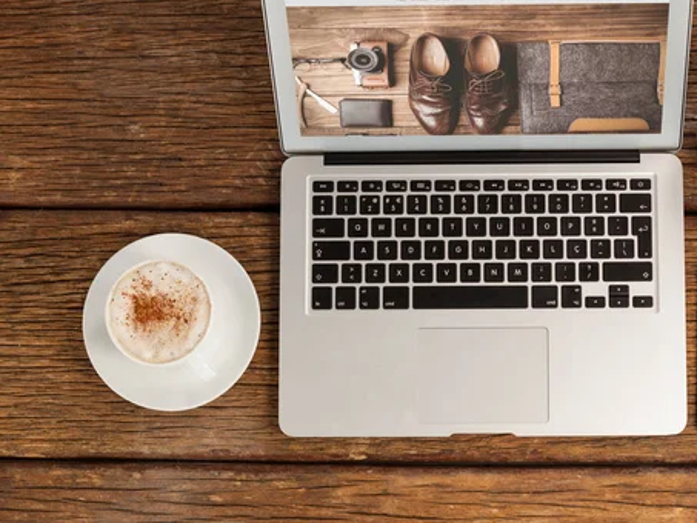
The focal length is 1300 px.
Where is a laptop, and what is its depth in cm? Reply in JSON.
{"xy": [479, 188], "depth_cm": 105.5}
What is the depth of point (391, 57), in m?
1.028
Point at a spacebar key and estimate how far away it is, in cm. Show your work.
Pixel: (471, 297)
Opposite edges: (414, 297), (528, 297)
Span in pixels = 528 - 414 = 114 px
Actual span ≈ 9.1 cm
Distance from the camera = focal length * actual span / span in pixels = 1300 * 9.1 / 114 = 103.8 cm
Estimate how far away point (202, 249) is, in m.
1.056
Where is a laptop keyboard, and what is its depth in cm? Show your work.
Pixel: (480, 242)
Opposite edges: (308, 242), (653, 242)
Span in pixels = 653 - 308 = 345 px
Actual span ≈ 27.7 cm
Distance from the camera = focal length * actual span / span in pixels = 1300 * 27.7 / 345 = 104.4 cm
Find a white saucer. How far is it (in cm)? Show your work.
Pixel: (211, 349)
Opposite edges: (122, 396), (233, 257)
Span in pixels = sqrt((233 - 122)^2 + (396 - 257)^2) = 178 px
Actual span ≈ 14.2 cm
Distance from the camera = focal length * actual span / span in pixels = 1300 * 14.2 / 178 = 103.7 cm
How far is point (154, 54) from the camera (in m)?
1.090
